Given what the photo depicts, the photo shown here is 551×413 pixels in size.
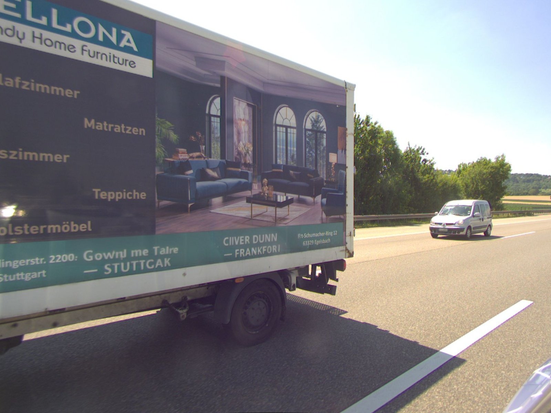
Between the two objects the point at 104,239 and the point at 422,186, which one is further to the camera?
the point at 422,186

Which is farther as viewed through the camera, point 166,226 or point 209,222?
point 209,222

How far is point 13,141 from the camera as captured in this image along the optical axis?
2.32 metres

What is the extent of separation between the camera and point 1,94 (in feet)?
7.50

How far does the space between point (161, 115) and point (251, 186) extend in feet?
3.53

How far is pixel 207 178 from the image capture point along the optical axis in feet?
10.2

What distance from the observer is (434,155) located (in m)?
39.6

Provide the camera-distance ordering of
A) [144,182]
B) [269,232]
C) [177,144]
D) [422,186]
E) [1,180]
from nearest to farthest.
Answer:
[1,180] → [144,182] → [177,144] → [269,232] → [422,186]

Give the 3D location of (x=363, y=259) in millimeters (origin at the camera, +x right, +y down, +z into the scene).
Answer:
(2317, 1356, 9103)

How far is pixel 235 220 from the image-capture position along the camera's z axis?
10.8 ft

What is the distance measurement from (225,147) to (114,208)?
114 cm

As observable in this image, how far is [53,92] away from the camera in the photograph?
2281 mm

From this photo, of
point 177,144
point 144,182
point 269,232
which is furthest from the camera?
point 269,232

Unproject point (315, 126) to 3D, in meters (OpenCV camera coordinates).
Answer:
(0.47, -0.90, 4.03)

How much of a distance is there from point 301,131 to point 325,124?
0.45m

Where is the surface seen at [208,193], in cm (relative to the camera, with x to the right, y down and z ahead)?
(-61, -11, 311)

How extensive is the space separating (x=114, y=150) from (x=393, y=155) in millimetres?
31485

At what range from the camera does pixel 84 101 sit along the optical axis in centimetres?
240

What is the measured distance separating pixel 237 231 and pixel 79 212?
1359 millimetres

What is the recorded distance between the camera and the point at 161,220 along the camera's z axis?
9.15 ft

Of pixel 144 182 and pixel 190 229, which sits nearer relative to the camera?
pixel 144 182

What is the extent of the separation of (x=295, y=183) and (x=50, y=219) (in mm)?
2343

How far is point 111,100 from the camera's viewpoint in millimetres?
2500
